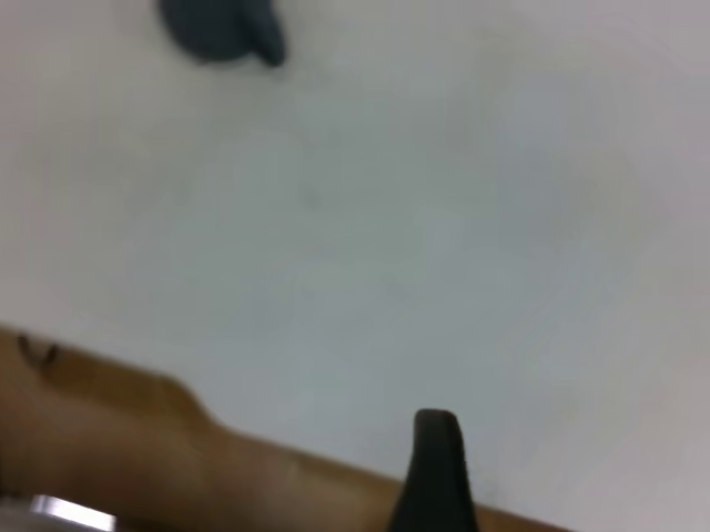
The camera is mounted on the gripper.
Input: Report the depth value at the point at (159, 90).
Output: Roughly 57.2 centimeters from the viewpoint.
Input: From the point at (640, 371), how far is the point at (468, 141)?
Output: Roughly 22.6 centimeters.
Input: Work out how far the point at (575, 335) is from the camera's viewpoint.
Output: Approximately 51.9 centimeters.
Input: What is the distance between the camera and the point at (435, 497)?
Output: That's 9.3 centimeters.
